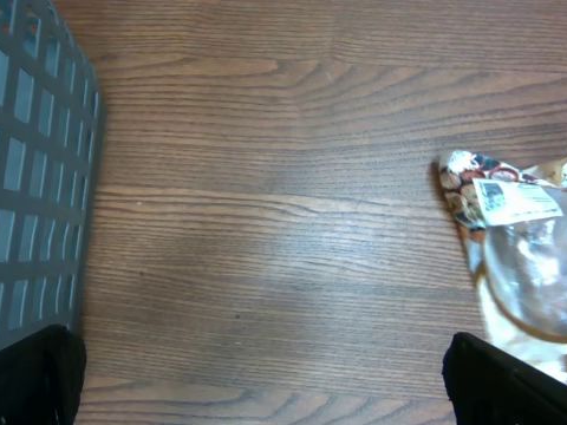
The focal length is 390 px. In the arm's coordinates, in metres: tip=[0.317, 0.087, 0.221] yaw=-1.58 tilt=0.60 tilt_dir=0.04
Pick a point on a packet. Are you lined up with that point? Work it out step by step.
Packet: at (556, 291)
Where the gripper would land if it went straight down: (266, 291)
Offset right in the image ≈ 0.244 m
Offset up in the image ≈ 0.003 m
Image right, in the arm's axes = (cos(yaw), sin(yaw)) = (cos(-1.58), sin(-1.58)) = (-0.009, -1.000)
Image up, in the arm's axes = (-sin(yaw), cos(yaw)) = (1.000, -0.009)
Move = offset right × image right + offset up × image up = 0.244 × (-0.009, -1.000) + 0.003 × (1.000, -0.009) = (0.001, -0.244) m
New position = tip + move = (0.317, 0.087) + (0.001, -0.244) = (0.318, -0.157) m
Distance to move = √(0.001² + (-0.244)²) = 0.244 m
Lined up (within 0.02 m)? 0.244 ≥ 0.02, so no
